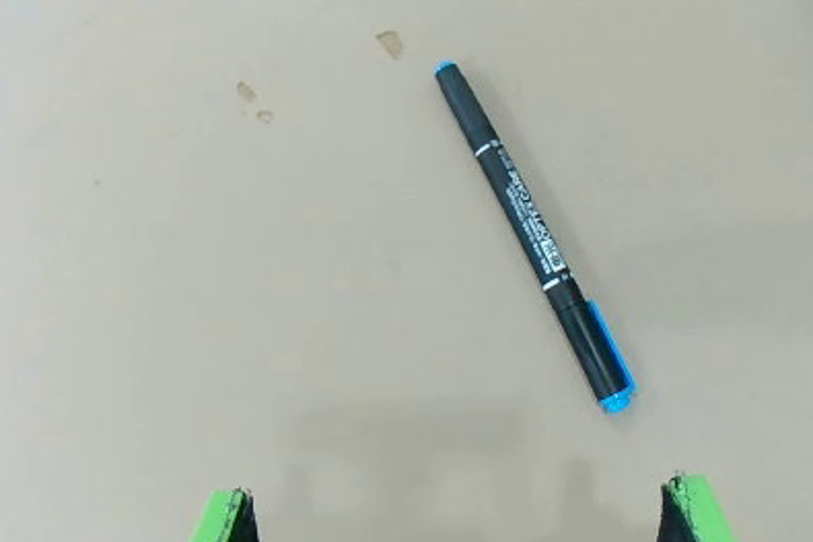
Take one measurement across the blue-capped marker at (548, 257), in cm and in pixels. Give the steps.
Real span ≈ 13.2 cm
Edges: (450, 61), (624, 407)
Span in pixels = √((624 - 450)² + (407 - 61)²) = 387 px
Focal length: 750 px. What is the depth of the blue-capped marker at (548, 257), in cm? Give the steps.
Depth = focal length · real span / span in pixels = 750 · 13.2 / 387 = 25.6 cm
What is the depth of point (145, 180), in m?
0.274
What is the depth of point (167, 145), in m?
0.274
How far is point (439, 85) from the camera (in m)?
0.261
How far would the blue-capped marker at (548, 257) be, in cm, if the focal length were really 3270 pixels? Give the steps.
Depth = focal length · real span / span in pixels = 3270 · 13.2 / 387 = 111.5 cm
